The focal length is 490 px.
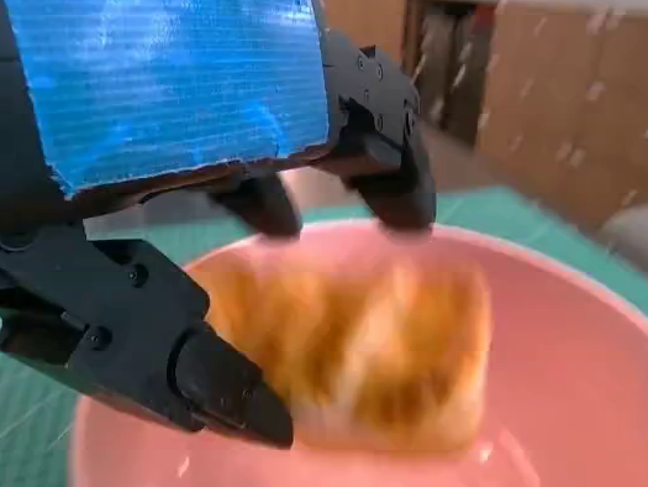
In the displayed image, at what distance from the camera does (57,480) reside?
0.729ft

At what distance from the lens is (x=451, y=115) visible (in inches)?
112.17

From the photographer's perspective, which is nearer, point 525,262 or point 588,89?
point 525,262

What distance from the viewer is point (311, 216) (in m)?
0.462

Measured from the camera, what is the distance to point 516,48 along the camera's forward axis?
7.319 ft

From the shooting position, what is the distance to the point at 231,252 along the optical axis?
0.219 meters

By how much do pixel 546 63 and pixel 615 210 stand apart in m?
0.713

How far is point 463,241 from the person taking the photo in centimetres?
24.1

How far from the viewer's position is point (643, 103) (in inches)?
65.37

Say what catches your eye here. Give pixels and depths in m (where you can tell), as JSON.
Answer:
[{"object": "bowl", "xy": [626, 307], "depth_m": 0.198}, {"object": "bread", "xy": [361, 350]}]

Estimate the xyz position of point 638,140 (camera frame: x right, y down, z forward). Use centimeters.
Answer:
(112.4, -36.8, 169.8)

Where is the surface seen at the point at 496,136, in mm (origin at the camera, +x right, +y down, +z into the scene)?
(878, -543, 2437)

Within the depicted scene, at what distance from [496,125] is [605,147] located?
0.668 m

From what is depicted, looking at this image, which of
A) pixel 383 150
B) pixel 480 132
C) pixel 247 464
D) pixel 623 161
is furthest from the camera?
pixel 480 132

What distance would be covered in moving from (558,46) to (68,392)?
7.378ft

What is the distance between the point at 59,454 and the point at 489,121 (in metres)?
2.555

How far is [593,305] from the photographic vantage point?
208 mm

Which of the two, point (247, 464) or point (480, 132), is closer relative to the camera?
point (247, 464)
